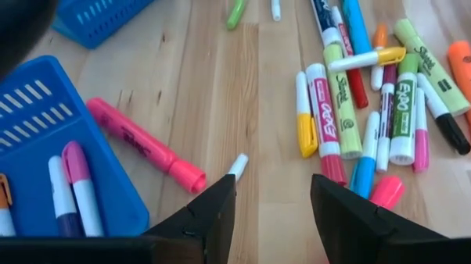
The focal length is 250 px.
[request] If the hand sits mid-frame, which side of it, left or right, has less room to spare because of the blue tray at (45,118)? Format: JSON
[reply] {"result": "left"}
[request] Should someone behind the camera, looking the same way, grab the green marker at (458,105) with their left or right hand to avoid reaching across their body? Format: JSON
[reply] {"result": "right"}
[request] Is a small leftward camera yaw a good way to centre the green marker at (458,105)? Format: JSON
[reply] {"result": "no"}
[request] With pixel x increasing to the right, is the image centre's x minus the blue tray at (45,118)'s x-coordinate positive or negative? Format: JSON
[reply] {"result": "positive"}
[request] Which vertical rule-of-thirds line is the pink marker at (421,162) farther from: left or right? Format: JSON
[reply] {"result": "left"}
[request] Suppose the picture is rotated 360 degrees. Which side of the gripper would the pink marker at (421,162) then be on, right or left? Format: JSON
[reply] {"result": "right"}
